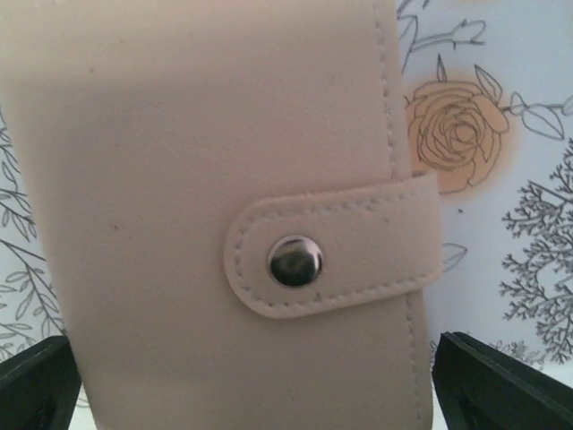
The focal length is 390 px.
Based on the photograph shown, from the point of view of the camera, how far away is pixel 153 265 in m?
0.07

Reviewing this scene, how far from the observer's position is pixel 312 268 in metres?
0.07

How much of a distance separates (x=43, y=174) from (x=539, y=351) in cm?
12.4

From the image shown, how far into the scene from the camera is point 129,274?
0.218ft

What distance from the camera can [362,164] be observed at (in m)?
0.07

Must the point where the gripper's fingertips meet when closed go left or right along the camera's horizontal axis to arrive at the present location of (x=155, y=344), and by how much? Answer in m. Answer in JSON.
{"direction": "left", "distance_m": 0.018}

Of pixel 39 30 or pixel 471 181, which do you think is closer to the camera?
pixel 39 30

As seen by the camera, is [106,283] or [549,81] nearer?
[106,283]

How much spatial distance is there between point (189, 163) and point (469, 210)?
0.07 metres

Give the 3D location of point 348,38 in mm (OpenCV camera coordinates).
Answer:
(10, -29, 64)

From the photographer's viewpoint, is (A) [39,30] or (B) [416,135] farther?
(B) [416,135]

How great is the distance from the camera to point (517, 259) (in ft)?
0.33

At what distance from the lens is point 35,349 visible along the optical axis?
77 millimetres

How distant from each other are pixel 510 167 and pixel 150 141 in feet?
0.27

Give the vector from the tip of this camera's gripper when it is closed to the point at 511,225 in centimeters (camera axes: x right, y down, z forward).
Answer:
(6.1, -3.2, 0.3)

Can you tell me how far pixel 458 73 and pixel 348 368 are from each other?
0.07 meters

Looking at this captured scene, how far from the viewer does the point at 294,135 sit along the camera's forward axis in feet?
0.21

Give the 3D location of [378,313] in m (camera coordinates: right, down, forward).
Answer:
(0.016, 0.018, 0.071)

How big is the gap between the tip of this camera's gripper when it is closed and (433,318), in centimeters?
4.5

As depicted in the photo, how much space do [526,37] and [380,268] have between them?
65mm

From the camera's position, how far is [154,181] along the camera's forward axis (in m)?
0.06

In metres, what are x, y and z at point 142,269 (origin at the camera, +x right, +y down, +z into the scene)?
(-0.026, 0.010, 0.066)

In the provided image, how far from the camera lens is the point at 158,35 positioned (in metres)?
0.06

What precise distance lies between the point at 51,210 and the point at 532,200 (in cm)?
10.6
